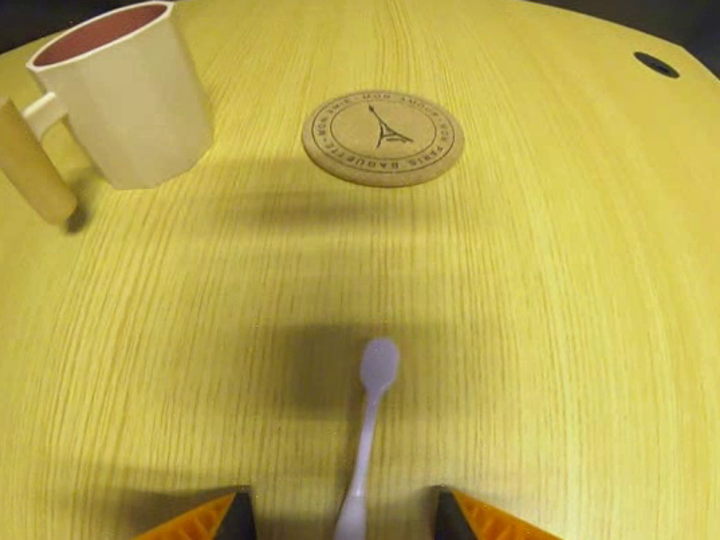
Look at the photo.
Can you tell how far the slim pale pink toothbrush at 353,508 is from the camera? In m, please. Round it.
0.13
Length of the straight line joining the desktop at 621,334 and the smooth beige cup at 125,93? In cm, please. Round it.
25
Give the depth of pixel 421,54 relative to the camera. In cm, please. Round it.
29
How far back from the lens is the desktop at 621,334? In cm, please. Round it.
17
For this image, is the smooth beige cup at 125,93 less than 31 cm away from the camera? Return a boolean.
True
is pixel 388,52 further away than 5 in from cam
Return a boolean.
True
